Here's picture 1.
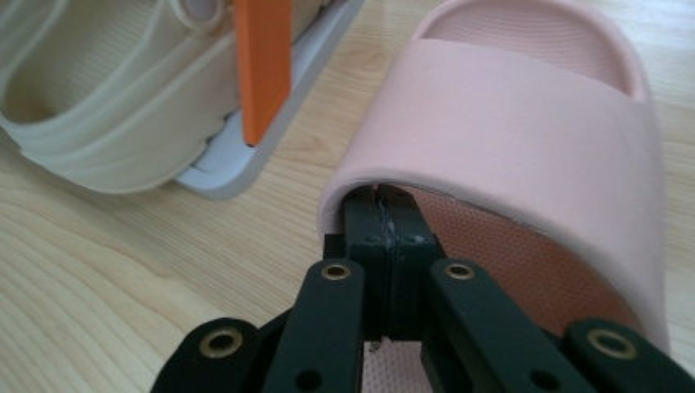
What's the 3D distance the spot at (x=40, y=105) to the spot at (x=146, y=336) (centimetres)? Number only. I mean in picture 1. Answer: 12.1
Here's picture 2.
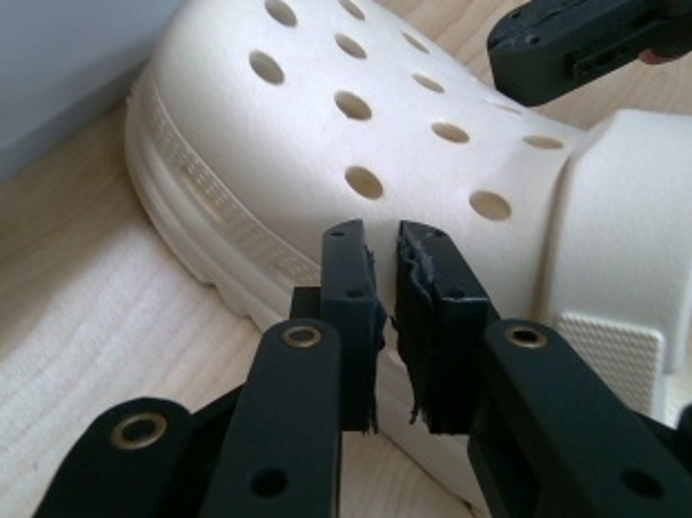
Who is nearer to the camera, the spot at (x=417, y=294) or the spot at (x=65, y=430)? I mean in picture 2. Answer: spot at (x=417, y=294)
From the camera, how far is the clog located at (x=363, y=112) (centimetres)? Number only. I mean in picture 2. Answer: 10.5
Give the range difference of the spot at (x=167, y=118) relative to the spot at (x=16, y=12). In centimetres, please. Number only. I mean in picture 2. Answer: -4.6
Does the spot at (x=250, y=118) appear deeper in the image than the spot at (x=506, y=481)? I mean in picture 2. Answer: Yep.
